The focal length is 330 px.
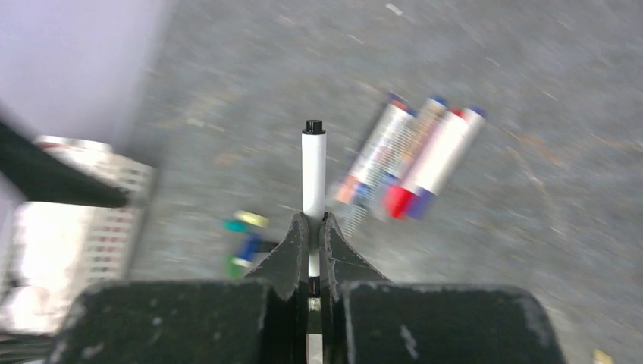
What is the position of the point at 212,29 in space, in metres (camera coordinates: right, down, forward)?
(-0.175, -0.251, 0.534)

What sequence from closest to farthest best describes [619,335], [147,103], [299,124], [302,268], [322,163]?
[302,268] < [322,163] < [619,335] < [299,124] < [147,103]

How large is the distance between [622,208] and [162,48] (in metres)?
0.673

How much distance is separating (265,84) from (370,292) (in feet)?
1.478

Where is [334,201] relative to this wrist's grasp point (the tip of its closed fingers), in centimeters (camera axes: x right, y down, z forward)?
(1.8, 0.3, 21.1)

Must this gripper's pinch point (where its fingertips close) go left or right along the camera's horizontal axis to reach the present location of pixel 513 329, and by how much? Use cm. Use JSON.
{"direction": "right", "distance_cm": 2.0}

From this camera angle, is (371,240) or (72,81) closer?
(371,240)

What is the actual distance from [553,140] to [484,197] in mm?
74

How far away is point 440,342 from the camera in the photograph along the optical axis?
31 mm

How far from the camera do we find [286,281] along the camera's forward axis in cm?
7.4

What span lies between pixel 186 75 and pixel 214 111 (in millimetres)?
109

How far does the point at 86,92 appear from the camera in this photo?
0.606 m

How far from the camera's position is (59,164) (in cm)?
20.1

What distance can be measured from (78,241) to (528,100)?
1.843 feet

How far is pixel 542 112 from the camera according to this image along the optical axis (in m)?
0.291

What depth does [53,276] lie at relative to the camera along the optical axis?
0.443 m

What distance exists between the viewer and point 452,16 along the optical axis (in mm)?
350

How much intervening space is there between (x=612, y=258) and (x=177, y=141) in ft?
1.746

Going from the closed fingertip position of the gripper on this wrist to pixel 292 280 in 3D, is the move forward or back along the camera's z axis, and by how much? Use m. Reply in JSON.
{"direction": "back", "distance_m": 0.074}

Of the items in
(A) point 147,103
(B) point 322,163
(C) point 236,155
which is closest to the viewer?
(B) point 322,163

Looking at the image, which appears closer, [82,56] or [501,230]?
[501,230]

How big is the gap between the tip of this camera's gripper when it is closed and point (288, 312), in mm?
103

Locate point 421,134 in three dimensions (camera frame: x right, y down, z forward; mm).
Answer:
(102, -48, 327)

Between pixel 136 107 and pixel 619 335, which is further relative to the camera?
pixel 136 107

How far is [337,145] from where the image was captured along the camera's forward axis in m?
0.378

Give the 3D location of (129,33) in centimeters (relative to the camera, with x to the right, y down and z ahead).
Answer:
(-38.3, -30.0, 65.4)

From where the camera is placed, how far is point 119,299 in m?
0.033
